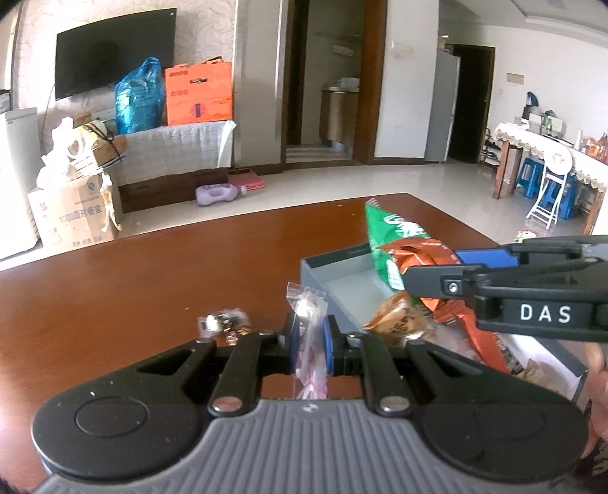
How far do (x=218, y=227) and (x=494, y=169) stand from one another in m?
5.10

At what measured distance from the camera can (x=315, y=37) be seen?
10.074 ft

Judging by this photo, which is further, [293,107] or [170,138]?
[293,107]

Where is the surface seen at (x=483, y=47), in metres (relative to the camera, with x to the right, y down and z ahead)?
(3.107, -3.695, 3.343)

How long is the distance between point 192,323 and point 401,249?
0.710 ft

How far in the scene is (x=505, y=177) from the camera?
116.50 inches

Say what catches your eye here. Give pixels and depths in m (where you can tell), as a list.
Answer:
- grey tray [334,271]: 0.339 m
- table [152,273]: 0.338 m
- tan packet [399,323]
- green snack bag [391,235]
- small clear-wrapped candy [309,319]

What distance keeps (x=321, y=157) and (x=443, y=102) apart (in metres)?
1.98

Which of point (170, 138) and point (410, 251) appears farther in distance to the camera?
point (170, 138)

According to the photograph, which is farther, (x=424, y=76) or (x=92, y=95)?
(x=424, y=76)

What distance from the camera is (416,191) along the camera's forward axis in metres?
2.35

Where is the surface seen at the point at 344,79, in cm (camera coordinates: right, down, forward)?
(44.6, -224.4, 315.5)

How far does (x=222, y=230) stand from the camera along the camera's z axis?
0.45 m

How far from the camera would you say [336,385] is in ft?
0.72

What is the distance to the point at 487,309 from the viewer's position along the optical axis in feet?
0.30

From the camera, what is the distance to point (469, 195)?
2.50 metres

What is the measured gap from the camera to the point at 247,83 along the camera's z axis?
6.153 ft

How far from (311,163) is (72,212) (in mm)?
2172
